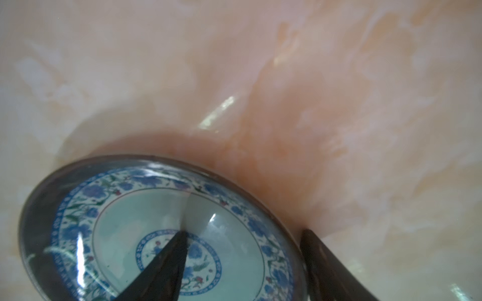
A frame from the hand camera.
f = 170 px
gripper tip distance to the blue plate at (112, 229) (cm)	7
